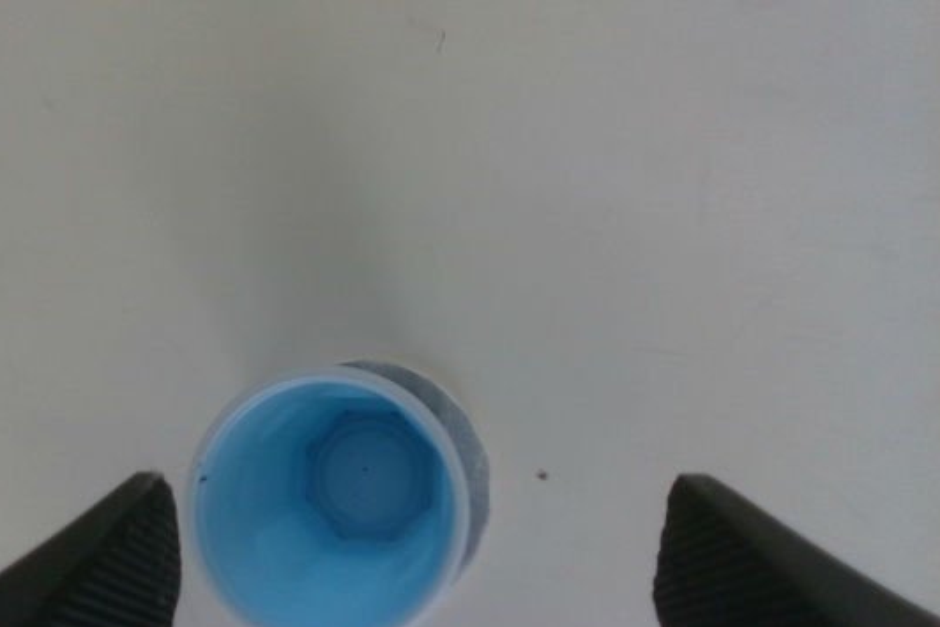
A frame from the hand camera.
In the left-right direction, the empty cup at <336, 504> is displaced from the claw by 2 centimetres to the left.
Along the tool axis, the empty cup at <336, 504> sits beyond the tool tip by 14 centimetres.
